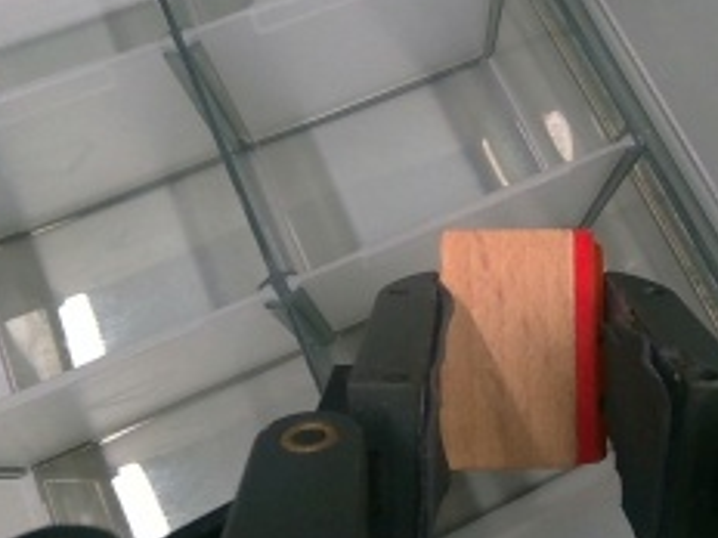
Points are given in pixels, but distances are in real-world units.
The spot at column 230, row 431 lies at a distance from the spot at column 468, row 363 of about 0.07 meters.
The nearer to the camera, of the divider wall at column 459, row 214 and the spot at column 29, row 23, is the divider wall at column 459, row 214.
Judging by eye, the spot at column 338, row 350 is 0.14 meters from the camera.
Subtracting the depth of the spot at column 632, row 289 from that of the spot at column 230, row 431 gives 0.06 meters.
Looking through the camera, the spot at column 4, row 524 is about 0.14 meters away.
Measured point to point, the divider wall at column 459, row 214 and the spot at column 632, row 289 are 0.03 meters apart.
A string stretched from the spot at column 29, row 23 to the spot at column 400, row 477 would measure 0.15 meters.
